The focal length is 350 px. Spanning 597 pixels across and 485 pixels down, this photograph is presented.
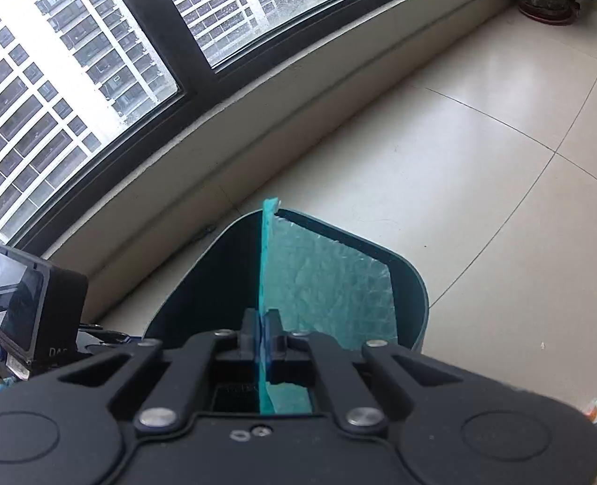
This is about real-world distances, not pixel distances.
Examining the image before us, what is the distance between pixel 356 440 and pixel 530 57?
3.891ft

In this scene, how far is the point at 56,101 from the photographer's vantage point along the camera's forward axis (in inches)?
20.72

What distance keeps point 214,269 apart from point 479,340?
0.394m

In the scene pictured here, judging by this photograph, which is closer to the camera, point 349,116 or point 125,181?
point 125,181

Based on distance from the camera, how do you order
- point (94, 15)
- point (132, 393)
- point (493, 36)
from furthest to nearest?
point (493, 36) > point (94, 15) > point (132, 393)

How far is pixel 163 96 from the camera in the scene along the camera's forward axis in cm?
65.6

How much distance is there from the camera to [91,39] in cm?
49.9

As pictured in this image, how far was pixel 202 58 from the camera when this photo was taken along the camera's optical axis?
2.035 feet

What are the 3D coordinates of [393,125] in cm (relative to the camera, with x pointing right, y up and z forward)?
(22.9, 27.3, 77.4)

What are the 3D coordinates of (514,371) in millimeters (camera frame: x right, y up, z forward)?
(321, -188, 416)

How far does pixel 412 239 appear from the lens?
0.593 m

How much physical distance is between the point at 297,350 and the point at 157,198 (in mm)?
670

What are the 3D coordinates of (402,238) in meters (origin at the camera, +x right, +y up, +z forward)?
(0.184, 0.006, 0.601)

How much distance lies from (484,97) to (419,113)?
193 millimetres

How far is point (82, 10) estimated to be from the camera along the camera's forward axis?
451mm

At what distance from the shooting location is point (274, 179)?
0.787 m

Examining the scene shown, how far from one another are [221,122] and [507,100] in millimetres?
703

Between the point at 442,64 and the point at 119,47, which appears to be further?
the point at 442,64

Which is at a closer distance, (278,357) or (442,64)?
(278,357)

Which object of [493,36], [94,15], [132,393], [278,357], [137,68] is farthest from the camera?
[493,36]

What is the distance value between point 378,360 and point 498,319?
489 millimetres

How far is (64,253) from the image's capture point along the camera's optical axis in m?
0.618

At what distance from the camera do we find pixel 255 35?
2.253ft
